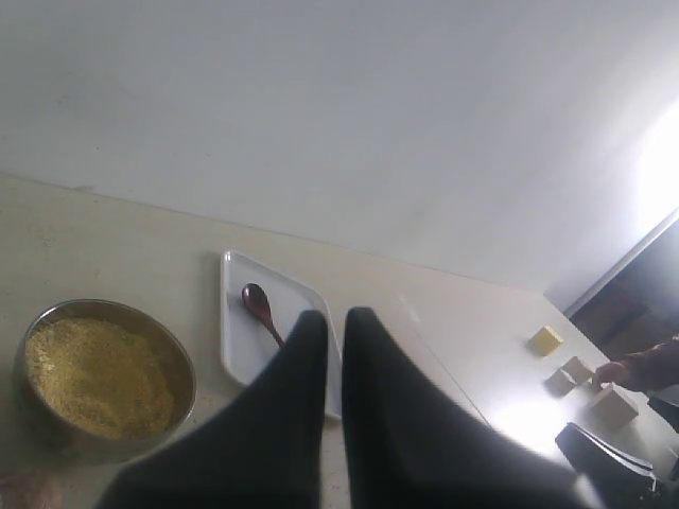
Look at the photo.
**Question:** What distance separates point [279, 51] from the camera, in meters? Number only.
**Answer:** 0.710

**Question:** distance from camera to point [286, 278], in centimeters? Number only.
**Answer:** 85.4

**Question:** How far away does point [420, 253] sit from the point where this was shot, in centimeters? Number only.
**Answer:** 135.7

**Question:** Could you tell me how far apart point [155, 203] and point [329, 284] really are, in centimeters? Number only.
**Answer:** 34.3

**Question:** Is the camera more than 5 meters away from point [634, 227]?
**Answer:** No

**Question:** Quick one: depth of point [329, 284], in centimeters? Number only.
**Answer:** 95.6

